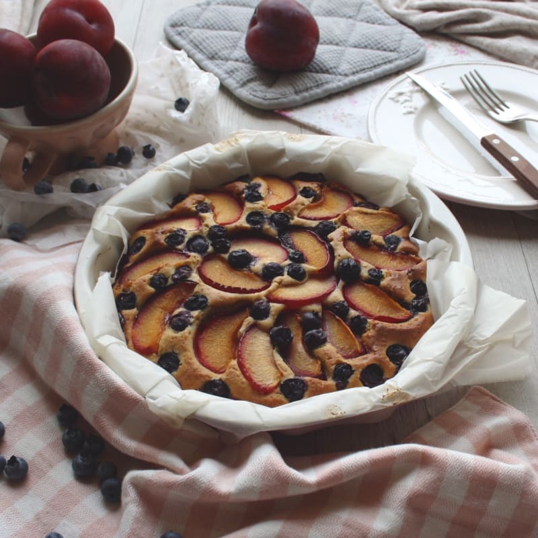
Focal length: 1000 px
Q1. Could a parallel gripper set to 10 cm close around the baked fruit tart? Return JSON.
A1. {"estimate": false}

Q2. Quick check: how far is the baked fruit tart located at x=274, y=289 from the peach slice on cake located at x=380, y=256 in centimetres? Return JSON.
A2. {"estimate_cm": 8.9}

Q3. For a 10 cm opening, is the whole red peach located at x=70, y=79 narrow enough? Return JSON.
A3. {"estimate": true}

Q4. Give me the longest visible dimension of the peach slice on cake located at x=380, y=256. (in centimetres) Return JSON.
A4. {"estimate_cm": 5.5}

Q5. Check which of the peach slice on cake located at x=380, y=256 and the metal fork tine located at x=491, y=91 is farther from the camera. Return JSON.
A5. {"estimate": "metal fork tine"}

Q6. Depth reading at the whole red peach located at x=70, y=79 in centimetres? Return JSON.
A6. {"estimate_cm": 76.1}

